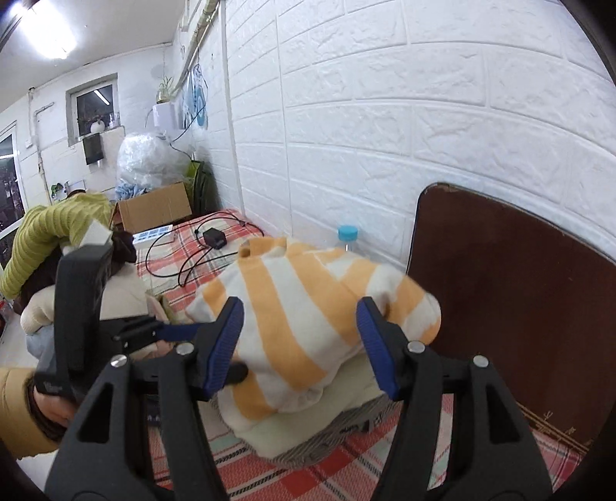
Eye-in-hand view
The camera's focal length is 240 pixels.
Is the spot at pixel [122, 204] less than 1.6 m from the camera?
yes
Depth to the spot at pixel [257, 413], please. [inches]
6.2 in
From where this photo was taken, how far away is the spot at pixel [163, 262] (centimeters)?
58.7 cm
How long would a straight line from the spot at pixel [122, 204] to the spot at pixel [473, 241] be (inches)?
44.1 in
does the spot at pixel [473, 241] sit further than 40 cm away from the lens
no
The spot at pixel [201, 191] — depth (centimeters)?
102.3 cm
